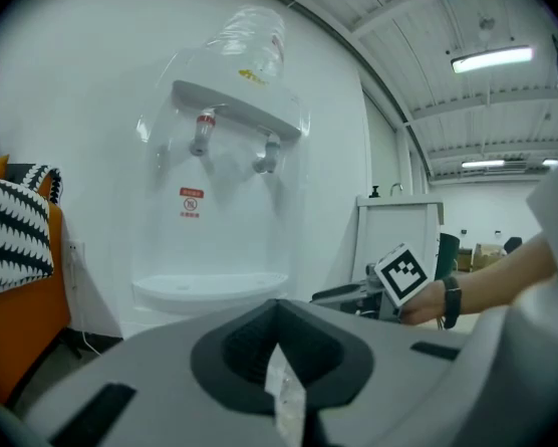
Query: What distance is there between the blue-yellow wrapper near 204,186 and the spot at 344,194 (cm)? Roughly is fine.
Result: No blue-yellow wrapper visible
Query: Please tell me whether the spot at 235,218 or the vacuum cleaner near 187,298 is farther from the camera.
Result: No vacuum cleaner visible
